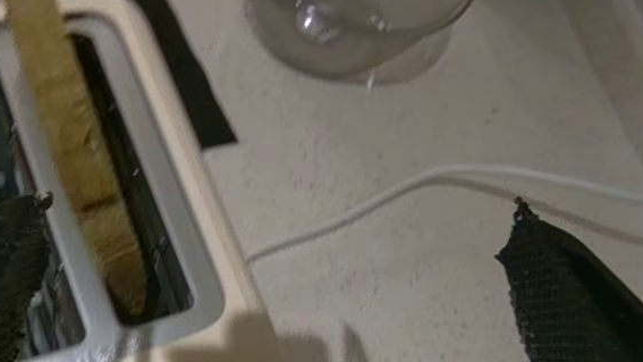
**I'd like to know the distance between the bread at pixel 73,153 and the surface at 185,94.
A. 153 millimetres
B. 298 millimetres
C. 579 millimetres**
B.

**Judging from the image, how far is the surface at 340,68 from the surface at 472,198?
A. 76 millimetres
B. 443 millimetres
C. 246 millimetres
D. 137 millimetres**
D.

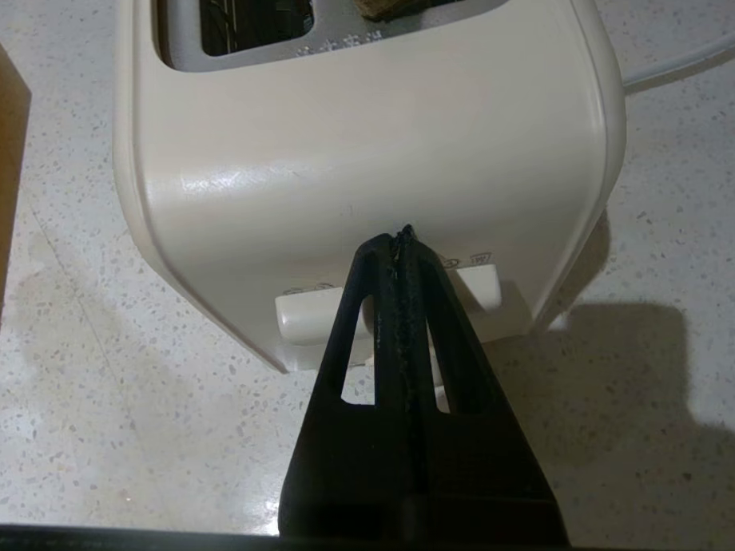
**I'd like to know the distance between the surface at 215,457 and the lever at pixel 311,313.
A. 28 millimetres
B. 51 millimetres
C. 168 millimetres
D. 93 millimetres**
C.

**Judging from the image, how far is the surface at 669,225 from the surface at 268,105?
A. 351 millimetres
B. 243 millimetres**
B.

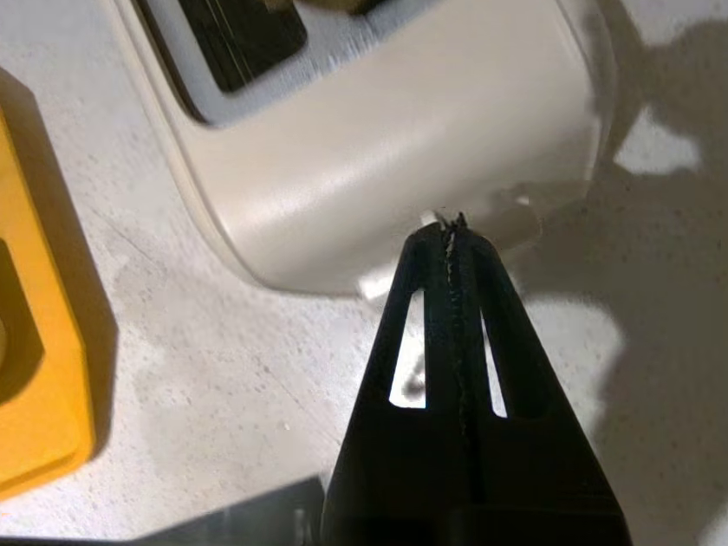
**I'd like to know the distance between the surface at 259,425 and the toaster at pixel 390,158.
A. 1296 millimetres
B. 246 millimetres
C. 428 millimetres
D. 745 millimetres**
B.

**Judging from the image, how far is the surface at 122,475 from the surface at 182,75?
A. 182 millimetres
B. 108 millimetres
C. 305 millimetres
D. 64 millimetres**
C.

